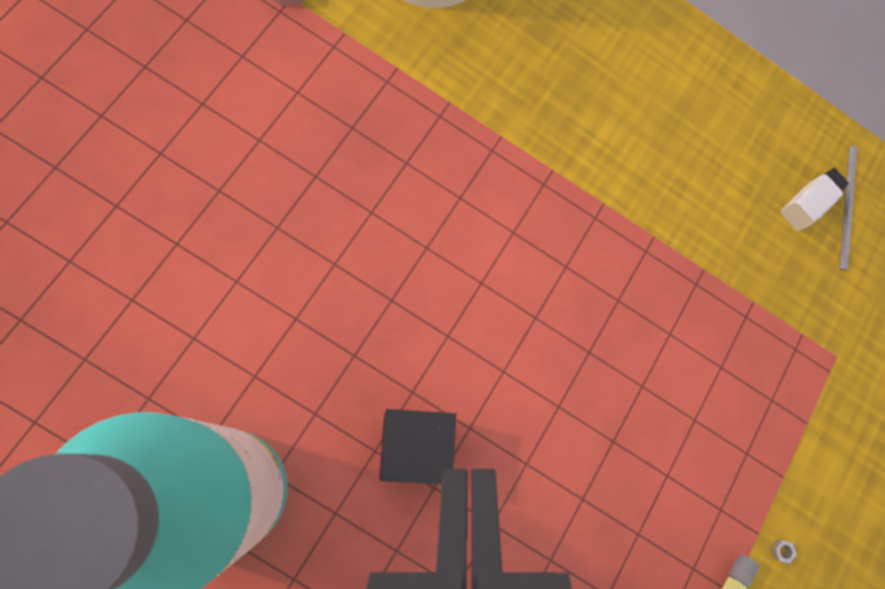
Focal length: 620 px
> Is the bottle leftwards compared to the claw? Yes or no?
yes
> am I lined up on the cube to within 2.2 centimetres
Yes or no?
no
> What's the straight-line gap from fingertip to the surface at column 84, row 42 (cm)?
approximately 29 centimetres
